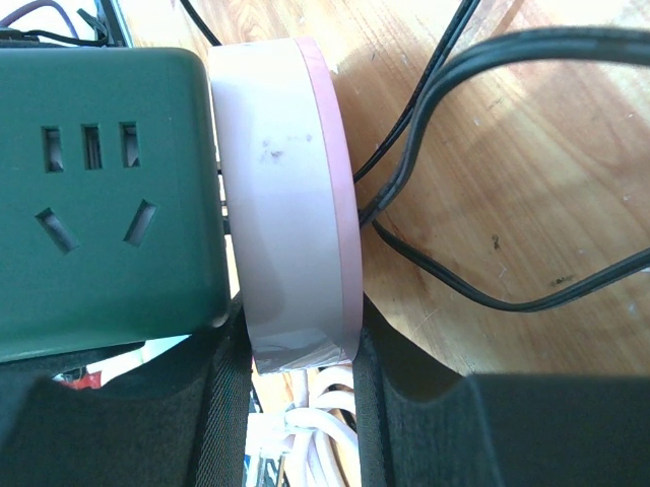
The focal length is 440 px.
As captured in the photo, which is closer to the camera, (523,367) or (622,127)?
(622,127)

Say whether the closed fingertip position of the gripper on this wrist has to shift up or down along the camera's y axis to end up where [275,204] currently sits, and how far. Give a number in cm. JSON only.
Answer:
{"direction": "up", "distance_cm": 2.7}

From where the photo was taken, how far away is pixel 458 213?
0.393 ft

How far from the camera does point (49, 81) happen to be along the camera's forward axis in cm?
7.9

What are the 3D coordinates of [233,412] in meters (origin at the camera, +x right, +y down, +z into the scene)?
(-0.021, 0.039, 0.099)

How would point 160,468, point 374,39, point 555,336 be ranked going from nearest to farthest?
point 160,468 < point 555,336 < point 374,39

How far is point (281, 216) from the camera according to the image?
3.63 inches

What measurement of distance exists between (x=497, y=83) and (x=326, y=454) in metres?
0.176

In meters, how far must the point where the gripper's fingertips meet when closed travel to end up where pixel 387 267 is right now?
0.029

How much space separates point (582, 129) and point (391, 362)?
61 millimetres

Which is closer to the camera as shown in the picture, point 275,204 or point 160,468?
point 160,468

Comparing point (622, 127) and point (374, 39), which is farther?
point (374, 39)

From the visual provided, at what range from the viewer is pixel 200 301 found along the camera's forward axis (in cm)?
8.2

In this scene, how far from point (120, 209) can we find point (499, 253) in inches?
3.47

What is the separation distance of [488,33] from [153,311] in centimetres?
9.6

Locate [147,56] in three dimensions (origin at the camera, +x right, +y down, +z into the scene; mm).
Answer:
(-34, -36, 83)

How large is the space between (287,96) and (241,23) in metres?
0.140

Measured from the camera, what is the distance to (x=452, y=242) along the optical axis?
0.124 m

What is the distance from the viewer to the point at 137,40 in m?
0.383

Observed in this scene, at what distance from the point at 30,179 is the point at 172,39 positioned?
10.47 inches

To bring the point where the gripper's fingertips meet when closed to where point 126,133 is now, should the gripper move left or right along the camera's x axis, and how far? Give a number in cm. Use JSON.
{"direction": "left", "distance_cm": 3.2}

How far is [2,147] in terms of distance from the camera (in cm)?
7.7

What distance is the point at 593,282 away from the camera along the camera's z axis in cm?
9.1

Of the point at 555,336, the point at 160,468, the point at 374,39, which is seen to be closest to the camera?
the point at 160,468

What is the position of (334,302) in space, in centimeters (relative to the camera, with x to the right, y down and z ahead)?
(0.2, 1.3, 9.9)

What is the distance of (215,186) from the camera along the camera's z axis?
3.39 inches

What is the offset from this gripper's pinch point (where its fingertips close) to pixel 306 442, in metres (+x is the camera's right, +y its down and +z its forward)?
(-0.004, 0.083, 0.073)
